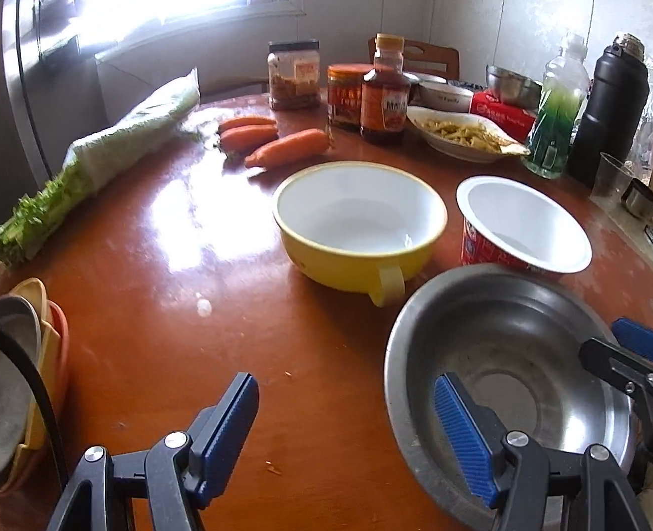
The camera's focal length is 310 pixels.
> Which object has the greater depth, the handle at [388, 286] or the round wooden table at [178, 308]?
The round wooden table
> Say the depth of pixel [555, 165]. Answer in cm.
33.4 cm
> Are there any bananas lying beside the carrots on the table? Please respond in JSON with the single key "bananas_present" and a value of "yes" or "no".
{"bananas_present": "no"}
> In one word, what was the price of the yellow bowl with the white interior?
Unknown
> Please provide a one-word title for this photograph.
Kitchenware
